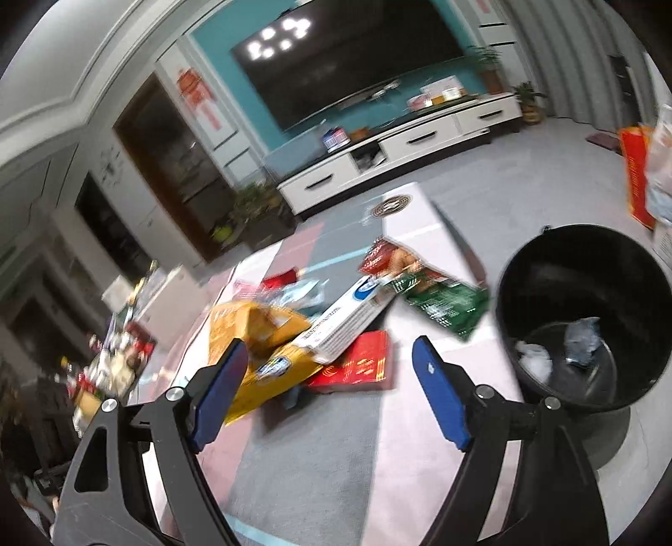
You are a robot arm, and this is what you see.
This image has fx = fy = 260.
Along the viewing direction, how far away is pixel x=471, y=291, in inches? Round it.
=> ~9 in
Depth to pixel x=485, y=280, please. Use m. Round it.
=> ~0.65 m
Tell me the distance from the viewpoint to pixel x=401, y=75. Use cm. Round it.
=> ~153 cm
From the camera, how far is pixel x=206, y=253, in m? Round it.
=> ~2.93 m
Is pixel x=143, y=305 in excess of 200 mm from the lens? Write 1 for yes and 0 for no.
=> 1
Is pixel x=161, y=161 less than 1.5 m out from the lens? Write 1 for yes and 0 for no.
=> 0
